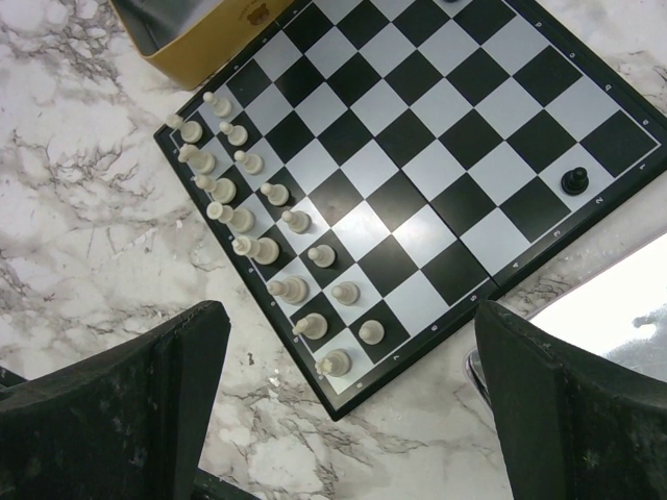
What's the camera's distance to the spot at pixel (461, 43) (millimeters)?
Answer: 309 millimeters
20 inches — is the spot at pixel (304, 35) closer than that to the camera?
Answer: yes
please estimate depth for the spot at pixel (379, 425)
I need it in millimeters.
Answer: 309 millimeters
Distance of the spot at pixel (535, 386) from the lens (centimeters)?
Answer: 9.3 centimeters
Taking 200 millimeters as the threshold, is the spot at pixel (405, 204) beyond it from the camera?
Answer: yes
